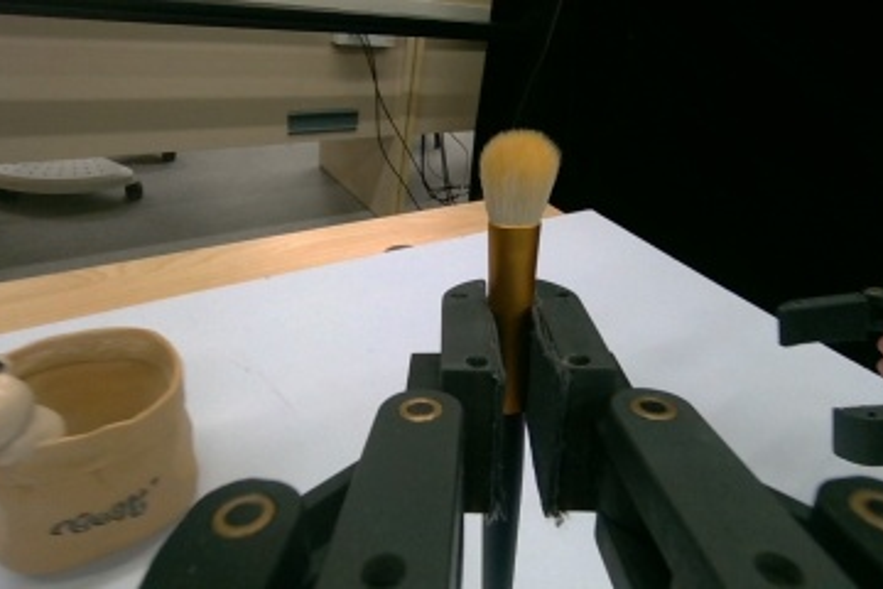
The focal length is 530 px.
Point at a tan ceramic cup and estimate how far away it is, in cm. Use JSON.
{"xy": [89, 452], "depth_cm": 19.9}
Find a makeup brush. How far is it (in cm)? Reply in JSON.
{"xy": [513, 234], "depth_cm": 9.5}
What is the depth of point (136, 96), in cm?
119.7
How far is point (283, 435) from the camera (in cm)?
30.3
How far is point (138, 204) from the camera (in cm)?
165.9
